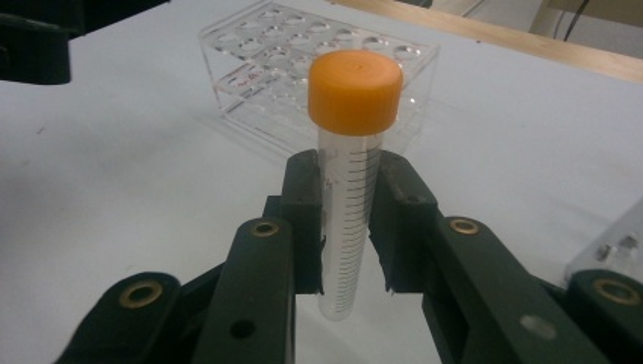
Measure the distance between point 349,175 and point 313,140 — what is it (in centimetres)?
17.2

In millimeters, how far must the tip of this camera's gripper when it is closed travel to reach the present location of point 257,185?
137

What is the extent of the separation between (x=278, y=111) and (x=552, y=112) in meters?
0.234

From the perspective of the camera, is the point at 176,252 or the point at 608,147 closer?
the point at 176,252

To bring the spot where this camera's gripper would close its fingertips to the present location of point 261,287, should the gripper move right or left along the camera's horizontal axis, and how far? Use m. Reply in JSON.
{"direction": "left", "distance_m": 0.019}

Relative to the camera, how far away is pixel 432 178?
237 millimetres

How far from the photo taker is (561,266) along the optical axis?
0.190 metres

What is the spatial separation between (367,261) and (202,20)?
388mm

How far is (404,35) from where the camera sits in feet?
1.252

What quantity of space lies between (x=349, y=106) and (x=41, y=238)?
0.809 feet

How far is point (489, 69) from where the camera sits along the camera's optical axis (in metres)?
0.329

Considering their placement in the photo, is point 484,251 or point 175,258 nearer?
point 484,251

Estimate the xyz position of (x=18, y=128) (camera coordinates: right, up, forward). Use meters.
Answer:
(-0.266, 0.047, 0.288)

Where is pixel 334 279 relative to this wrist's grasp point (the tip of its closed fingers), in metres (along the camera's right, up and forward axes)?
(-0.005, -0.025, -0.008)

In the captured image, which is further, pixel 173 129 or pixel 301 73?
pixel 173 129

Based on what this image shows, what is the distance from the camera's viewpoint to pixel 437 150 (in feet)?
0.837

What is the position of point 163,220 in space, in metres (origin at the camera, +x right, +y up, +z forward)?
(-0.106, -0.026, 0.221)

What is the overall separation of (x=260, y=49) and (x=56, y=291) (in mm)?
195

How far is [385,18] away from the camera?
1.349 feet

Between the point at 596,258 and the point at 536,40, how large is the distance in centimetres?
33.0

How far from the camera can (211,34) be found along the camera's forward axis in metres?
0.243

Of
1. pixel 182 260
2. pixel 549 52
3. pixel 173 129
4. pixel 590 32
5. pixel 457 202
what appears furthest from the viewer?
pixel 590 32

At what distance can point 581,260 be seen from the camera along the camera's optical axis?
18.9cm

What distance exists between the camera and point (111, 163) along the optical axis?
0.845ft

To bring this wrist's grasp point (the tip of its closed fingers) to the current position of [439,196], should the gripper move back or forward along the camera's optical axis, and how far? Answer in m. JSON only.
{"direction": "forward", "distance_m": 0.114}

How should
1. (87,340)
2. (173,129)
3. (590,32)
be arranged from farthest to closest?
(590,32), (173,129), (87,340)

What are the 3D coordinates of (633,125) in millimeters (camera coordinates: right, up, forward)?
(255, 46, 268)
